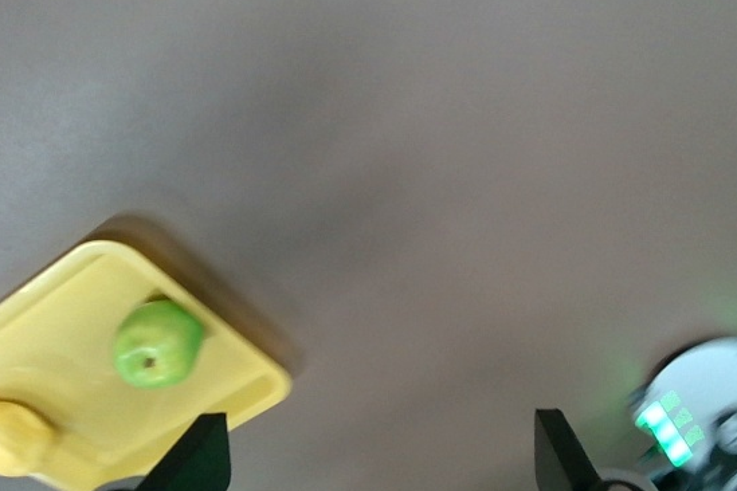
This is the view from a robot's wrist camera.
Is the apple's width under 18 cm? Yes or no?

Yes.

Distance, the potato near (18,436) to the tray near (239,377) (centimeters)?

23.0 cm.

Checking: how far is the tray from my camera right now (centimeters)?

59.8 cm.

